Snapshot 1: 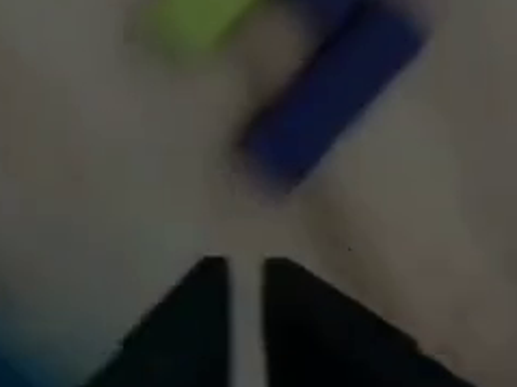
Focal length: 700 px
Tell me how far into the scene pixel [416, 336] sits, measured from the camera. 26.6cm.
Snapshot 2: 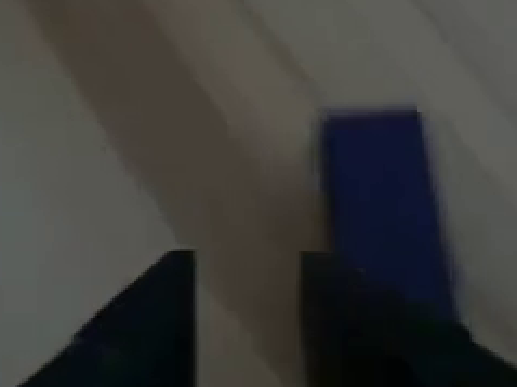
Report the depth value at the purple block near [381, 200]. 15.9cm.
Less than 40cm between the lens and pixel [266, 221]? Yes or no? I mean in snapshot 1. Yes.
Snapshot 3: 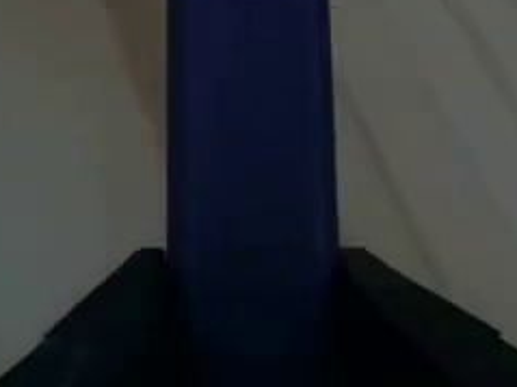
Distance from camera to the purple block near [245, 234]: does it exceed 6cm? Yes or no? Yes.
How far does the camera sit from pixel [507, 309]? 16.7cm.
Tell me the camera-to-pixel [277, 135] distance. 10.0cm.
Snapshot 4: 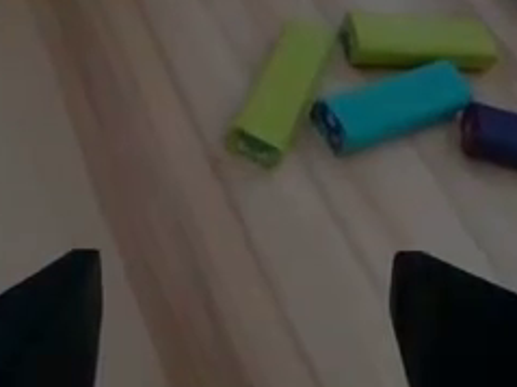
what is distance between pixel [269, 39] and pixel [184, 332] 15.2cm.
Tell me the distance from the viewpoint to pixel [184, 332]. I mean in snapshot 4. 24.4cm.
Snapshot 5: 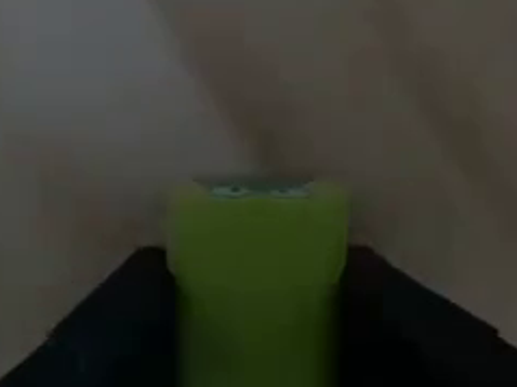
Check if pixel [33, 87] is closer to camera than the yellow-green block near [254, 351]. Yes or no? No.
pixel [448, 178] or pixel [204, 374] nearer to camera Pixel [204, 374].
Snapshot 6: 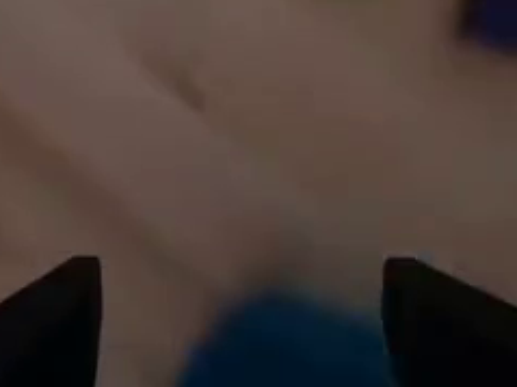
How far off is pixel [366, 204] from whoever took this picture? 24.2cm.
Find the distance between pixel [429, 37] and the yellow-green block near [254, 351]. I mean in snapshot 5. 5.7cm.
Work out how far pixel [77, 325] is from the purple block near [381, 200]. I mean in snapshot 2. 7.5cm.
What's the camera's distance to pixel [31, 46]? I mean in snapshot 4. 29.0cm.
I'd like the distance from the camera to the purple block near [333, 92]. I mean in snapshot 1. 23.0cm.
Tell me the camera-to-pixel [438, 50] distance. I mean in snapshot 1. 25.4cm.
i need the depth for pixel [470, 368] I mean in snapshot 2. 7.0cm.
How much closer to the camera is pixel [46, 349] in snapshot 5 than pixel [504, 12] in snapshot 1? 18.9cm.
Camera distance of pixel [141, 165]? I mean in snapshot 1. 23.0cm.
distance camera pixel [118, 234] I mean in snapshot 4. 25.6cm.
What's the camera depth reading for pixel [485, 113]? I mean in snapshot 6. 23.3cm.
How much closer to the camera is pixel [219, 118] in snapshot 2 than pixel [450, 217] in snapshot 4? 13.1cm.
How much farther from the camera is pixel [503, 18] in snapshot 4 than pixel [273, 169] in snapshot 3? 29.3cm.
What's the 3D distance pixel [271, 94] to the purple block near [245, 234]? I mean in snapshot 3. 2.1cm.
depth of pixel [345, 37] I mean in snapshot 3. 19.0cm.
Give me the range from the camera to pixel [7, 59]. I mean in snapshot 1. 21.4cm.
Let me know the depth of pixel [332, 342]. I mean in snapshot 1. 7.4cm.
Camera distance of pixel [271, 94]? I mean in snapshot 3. 10.1cm.
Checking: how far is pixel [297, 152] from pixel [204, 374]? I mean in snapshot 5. 4.1cm.
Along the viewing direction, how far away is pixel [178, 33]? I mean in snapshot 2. 18.2cm.
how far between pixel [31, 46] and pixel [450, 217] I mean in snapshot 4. 19.3cm.
